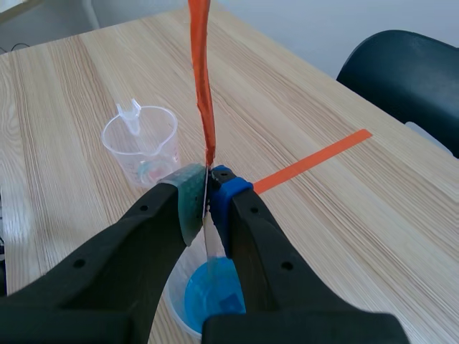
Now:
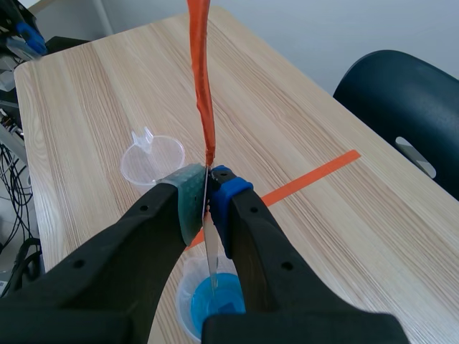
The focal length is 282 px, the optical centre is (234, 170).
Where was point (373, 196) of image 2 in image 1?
[391, 174]
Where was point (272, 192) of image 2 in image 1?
[277, 172]
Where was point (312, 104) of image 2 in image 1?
[314, 87]
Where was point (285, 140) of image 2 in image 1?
[288, 120]
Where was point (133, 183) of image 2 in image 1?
[115, 153]
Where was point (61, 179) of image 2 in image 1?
[34, 164]
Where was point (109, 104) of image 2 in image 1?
[94, 90]
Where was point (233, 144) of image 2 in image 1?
[231, 125]
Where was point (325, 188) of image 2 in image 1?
[337, 167]
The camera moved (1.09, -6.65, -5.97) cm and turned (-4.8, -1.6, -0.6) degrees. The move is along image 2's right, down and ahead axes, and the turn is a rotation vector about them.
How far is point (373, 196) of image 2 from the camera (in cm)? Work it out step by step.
Match in image 1: (391, 174)
Lens distortion: small
With the camera's turn undone = (391, 174) rotated by (4.8, 1.6, 0.6) degrees = (402, 152)
Shift in y = 152 − 196 = -44 px
Pixels from centre = 152 − 170 = -18 px
Depth = (focal length × move down − pixels from centre × move ahead) ÷ shift = (282 × (-6.65) − (-18) × (-5.97)) ÷ (-44) = (-1875.3 − 107.46) ÷ (-44) = -1982.76 ÷ (-44) = 45.1 cm
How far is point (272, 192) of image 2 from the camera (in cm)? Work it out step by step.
Match in image 1: (277, 172)
Lens distortion: small
With the camera's turn undone = (277, 172) rotated by (4.8, 1.6, 0.6) degrees = (285, 149)
Shift in y = 149 − 192 = -43 px
Pixels from centre = 149 − 170 = -21 px
Depth = (focal length × move down − pixels from centre × move ahead) ÷ shift = (282 × (-6.65) − (-21) × (-5.97)) ÷ (-43) = (-1875.3 − 125.37) ÷ (-43) = -2000.67 ÷ (-43) = 46.5 cm
